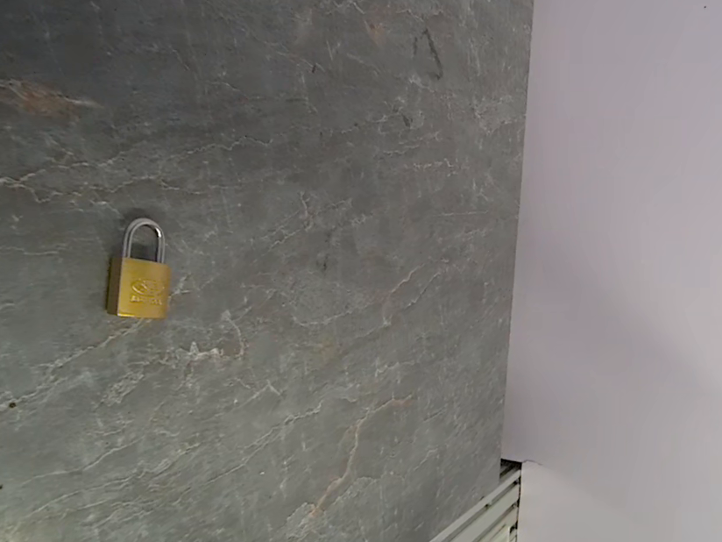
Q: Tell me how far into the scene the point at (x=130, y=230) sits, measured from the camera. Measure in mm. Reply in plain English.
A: Looks like 297 millimeters.
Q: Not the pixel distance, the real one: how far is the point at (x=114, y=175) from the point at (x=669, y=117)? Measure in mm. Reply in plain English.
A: Looks like 598 millimeters.
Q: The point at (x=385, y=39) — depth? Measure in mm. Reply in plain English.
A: Around 457 millimeters.
